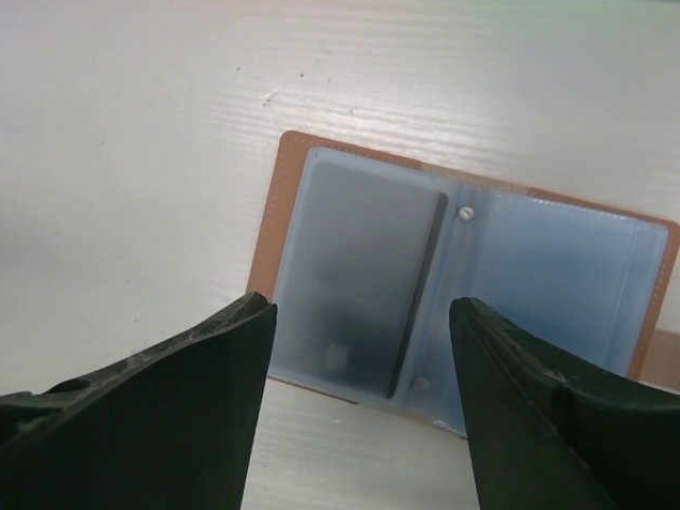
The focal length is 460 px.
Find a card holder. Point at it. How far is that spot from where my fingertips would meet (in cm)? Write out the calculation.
Where the fingertips would meet: pixel (360, 308), depth ~ 14.9 cm
Card holder: pixel (411, 237), depth ~ 18.7 cm
Forward = object depth - fingertip depth = 18.7 - 14.9 = 3.8 cm
Right of the fingertips ~ 2.0 cm
Down from the fingertips ~ -2.4 cm
Distance = sqrt(forward**2 + right**2 + down**2) = sqrt(3.8**2 + 2.0**2 + (-2.4)**2) = 4.9 cm
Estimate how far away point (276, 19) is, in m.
0.191
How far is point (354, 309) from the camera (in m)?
0.192
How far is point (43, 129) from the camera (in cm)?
21.0
